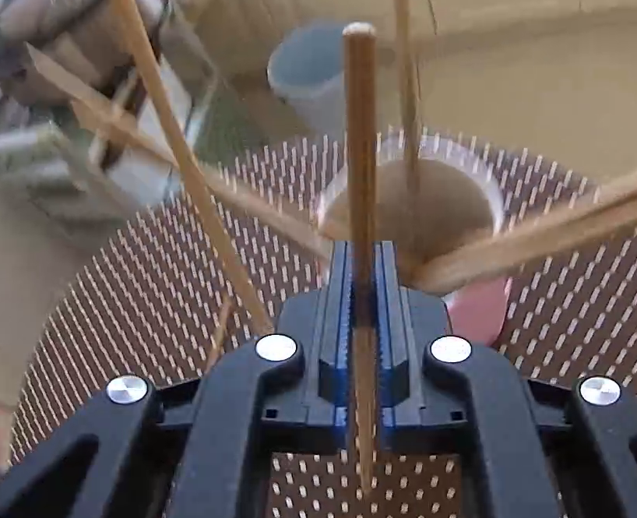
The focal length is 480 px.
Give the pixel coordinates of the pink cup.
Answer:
[481, 306]

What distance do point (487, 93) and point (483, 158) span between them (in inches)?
37.64

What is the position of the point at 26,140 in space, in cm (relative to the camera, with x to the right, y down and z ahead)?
(-44.8, -14.9, 62.0)

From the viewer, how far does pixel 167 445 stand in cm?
7.7

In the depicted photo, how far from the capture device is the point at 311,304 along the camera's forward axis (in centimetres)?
10.2

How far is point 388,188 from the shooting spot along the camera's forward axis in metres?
0.212

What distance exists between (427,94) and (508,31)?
30.0cm

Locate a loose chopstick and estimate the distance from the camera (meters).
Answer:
(220, 333), 0.330 meters

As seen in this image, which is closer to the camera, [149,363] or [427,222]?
[427,222]

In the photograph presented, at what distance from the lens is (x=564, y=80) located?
3.492 feet

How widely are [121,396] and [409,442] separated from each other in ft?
0.156

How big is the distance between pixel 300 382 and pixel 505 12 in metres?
1.301

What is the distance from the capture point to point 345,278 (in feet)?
0.359

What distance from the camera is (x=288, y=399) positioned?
0.080 metres

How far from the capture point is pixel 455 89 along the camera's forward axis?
118.1 centimetres

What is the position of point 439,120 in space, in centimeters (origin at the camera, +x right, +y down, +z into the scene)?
(31.1, -35.0, 116.6)

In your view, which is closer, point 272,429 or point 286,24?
point 272,429

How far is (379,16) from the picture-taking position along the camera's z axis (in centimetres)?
114.7

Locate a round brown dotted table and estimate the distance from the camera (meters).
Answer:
(633, 357), 0.229 meters
